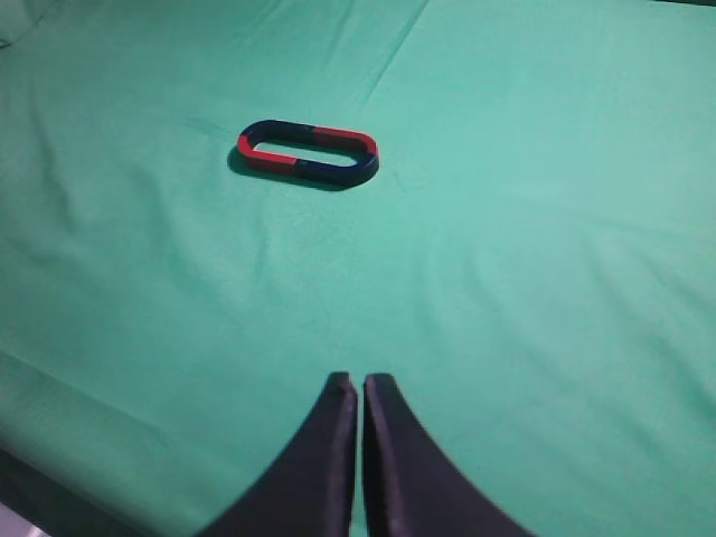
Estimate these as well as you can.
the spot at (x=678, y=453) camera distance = 37.5 cm
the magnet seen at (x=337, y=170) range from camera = 54.5 cm
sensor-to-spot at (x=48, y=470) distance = 39.5 cm
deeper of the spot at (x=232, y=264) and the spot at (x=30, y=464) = the spot at (x=232, y=264)
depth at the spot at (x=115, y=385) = 43.6 cm
